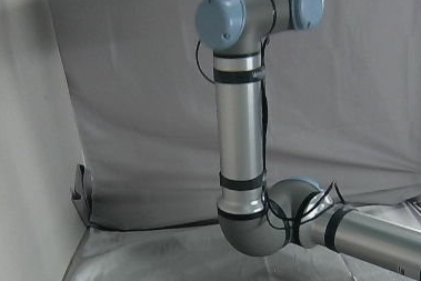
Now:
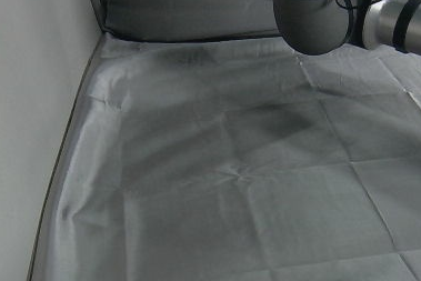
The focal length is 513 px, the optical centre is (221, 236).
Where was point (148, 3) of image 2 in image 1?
[128, 199]
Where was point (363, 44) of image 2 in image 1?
[302, 244]
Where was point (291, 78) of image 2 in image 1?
[250, 264]
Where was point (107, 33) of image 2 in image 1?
[91, 228]
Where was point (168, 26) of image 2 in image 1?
[145, 216]
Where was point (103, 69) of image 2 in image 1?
[82, 269]
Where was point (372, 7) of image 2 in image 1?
[305, 219]
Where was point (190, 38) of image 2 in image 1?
[165, 225]
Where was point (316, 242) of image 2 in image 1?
out of view
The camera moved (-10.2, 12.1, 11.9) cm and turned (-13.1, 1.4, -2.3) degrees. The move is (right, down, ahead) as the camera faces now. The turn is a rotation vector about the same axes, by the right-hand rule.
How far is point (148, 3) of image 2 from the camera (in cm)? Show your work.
Same point in image 1: (128, 199)
Lens distortion: small
Corrected for the turn = (128, 199) rotated by (13.1, -1.4, 2.3) degrees = (115, 72)
Parallax in y = 72 - 3 = 69 px
Pixels from centre = 72 - 236 = -164 px
Depth = (focal length × move down - pixels from centre × move ahead) / parallax = (513 × 12.1 - (-164) × 11.9) / 69 = (6207.3 - (-1951.6)) / 69 = 8158.9 / 69 = 118.2 cm
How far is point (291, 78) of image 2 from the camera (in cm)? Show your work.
Same point in image 1: (250, 264)
Lens distortion: small
Corrected for the turn = (250, 264) rotated by (13.1, -1.4, 2.3) degrees = (239, 147)
Parallax in y = 147 - 78 = 69 px
Pixels from centre = 147 - 236 = -89 px
Depth = (focal length × move down - pixels from centre × move ahead) / parallax = (513 × 12.1 - (-89) × 11.9) / 69 = (6207.3 - (-1059.1)) / 69 = 7266.4 / 69 = 105.3 cm
